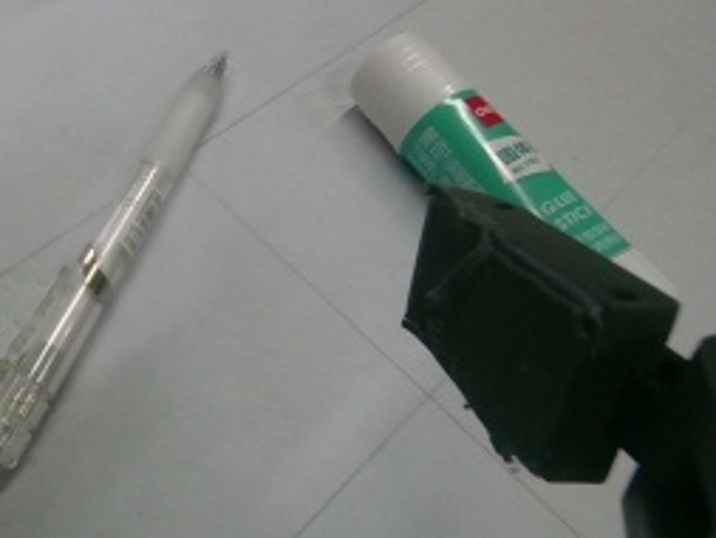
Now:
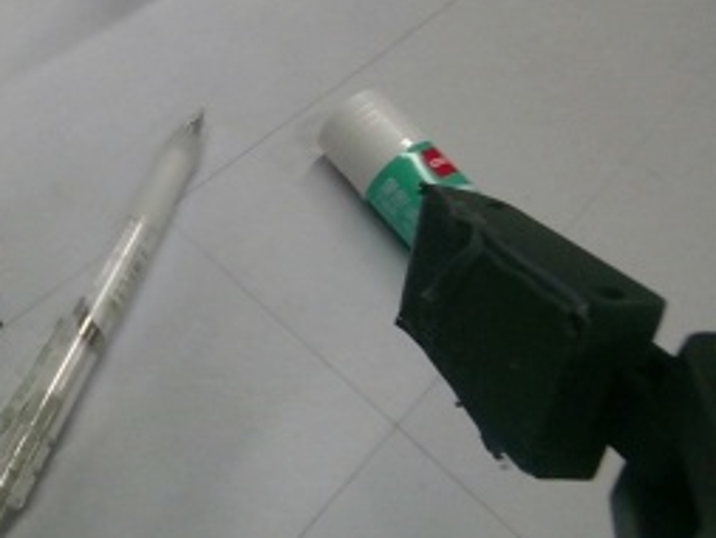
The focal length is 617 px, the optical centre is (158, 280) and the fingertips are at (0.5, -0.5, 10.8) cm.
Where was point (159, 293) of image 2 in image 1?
[173, 242]
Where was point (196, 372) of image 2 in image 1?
[211, 329]
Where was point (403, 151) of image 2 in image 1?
[446, 98]
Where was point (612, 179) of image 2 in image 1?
[669, 143]
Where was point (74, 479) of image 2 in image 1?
[74, 439]
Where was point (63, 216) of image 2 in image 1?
[71, 159]
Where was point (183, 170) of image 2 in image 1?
[202, 116]
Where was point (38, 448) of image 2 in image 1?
[35, 404]
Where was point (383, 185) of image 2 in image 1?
[421, 136]
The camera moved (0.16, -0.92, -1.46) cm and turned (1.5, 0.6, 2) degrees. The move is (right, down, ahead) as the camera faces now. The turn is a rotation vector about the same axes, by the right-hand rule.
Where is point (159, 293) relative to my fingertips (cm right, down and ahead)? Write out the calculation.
Match in image 1: (173, 242)
Lens distortion: small
Without the rotation = (173, 242) rotated by (-1.5, -0.6, -2) degrees = (165, 258)
Disparity in y = 258 − 293 = -35 px
Pixels from centre = 258 − 280 = -22 px
Depth = (focal length × move down − pixels from centre × move ahead) / disparity = (617 × (-0.92) − (-22) × (-1.46)) / (-35) = (-567.64 − 32.12) / (-35) = -599.76 / (-35) = 17.1 cm
Right of the camera = (x − centre x) × depth / focal length = (159 − 158) × 17.1 / 617 = 0.0 cm
Down from the camera = (y − centre y) × depth / focal length = (293 − 280) × 17.1 / 617 = 0.4 cm
From the fingertips = (right, down, depth) − fingertips = (0.0, 0.4, 17.1) − (0.5, -0.5, 10.8) = (-0.5, 0.9, 6.3) cm
Between the fingers? no
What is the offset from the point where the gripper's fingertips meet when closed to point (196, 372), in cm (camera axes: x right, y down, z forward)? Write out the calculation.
Match in image 1: (211, 329)
Lens distortion: small
Without the rotation = (211, 329) rotated by (-1.5, -0.6, -2) degrees = (207, 343)
Disparity in y = 343 − 372 = -29 px
Pixels from centre = 343 − 280 = 63 px
Depth = (focal length × move down − pixels from centre × move ahead) / disparity = (617 × (-0.92) − 63 × (-1.46)) / (-29) = (-567.64 − (-91.98)) / (-29) = -475.66 / (-29) = 16.4 cm
Right of the camera = (x − centre x) × depth / focal length = (196 − 158) × 16.4 / 617 = 1.0 cm
Down from the camera = (y − centre y) × depth / focal length = (372 − 280) × 16.4 / 617 = 2.4 cm
From the fingertips = (right, down, depth) − fingertips = (1.0, 2.4, 16.4) − (0.5, -0.5, 10.8) = (0.5, 2.9, 5.6) cm
Between the fingers? no
